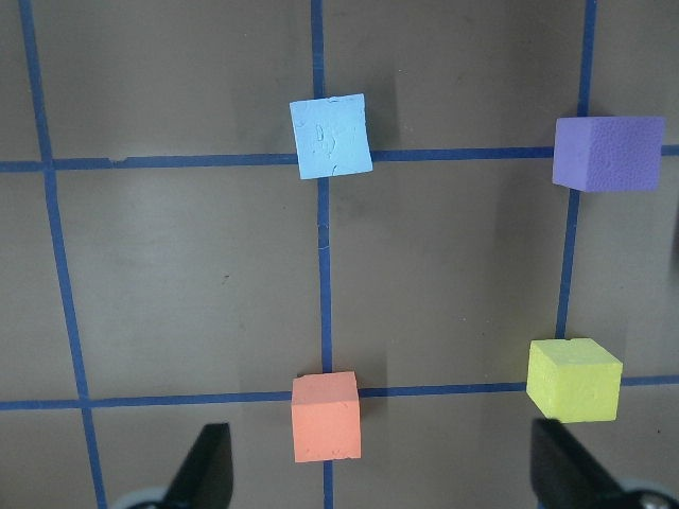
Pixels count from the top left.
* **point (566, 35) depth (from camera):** 0.425m
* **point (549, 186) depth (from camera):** 0.458m
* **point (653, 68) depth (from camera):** 0.435m
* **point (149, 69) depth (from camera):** 0.419m
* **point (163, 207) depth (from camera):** 0.448m
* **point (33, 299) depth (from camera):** 0.464m
